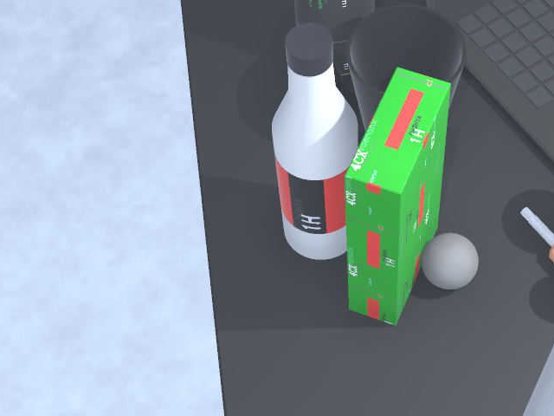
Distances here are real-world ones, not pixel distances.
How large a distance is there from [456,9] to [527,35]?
0.212 feet

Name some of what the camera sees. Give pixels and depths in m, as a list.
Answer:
- bottle (313, 146): 0.822 m
- box (395, 193): 0.755 m
- ball (449, 261): 0.894 m

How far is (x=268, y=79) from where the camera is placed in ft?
3.419

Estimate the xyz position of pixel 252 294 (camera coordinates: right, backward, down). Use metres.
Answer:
(-0.019, -0.936, 0.066)

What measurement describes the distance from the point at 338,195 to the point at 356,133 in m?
0.056

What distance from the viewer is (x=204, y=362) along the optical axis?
1833mm

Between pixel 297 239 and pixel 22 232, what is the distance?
44.27 inches

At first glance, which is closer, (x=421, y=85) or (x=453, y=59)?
(x=421, y=85)

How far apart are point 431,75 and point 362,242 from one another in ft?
0.724

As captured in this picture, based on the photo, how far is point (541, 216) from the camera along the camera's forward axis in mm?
955

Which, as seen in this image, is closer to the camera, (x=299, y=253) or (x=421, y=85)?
(x=421, y=85)

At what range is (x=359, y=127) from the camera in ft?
3.312

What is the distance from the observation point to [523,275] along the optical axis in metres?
0.929

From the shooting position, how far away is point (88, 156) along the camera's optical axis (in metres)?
2.042

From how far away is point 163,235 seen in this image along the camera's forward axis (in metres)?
1.953

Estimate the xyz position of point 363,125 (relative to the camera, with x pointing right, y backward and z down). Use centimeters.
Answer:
(7.2, -101.1, -6.9)

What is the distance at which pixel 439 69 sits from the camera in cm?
97.7
